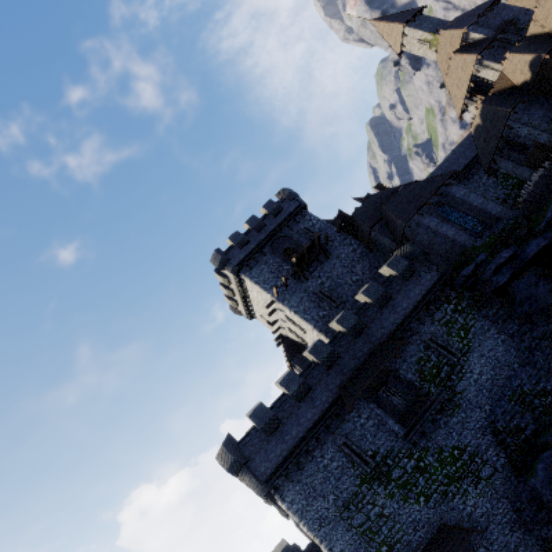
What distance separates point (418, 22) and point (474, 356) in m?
40.2

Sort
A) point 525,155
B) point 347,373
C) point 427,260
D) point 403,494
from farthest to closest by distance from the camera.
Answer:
point 525,155 > point 427,260 > point 347,373 > point 403,494

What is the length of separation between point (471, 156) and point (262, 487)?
4619cm

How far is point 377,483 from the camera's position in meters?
27.5

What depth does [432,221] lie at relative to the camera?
1442 inches

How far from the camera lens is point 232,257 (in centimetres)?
4347

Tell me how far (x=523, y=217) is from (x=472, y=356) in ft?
40.7

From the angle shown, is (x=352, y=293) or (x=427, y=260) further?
(x=352, y=293)

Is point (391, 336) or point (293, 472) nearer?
point (293, 472)

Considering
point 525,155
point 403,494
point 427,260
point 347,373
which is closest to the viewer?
point 403,494

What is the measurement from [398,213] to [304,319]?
12.0 meters

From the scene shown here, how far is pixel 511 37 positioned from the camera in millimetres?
43519

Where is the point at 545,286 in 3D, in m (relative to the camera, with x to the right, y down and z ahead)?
(17.60, 0.64, 31.56)

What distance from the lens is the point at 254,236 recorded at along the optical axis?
44.5 metres

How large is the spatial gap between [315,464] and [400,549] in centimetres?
615

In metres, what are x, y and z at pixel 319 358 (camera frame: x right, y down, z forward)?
(2.82, 5.60, 30.95)

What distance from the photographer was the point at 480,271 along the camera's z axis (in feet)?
109

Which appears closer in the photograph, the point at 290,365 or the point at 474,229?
the point at 474,229

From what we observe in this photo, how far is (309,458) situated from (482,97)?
38.3 m

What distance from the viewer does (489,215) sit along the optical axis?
120ft

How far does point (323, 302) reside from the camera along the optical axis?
1591 inches

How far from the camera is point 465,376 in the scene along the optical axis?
30427mm

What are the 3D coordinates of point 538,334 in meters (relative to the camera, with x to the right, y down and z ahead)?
(16.86, 3.77, 31.04)
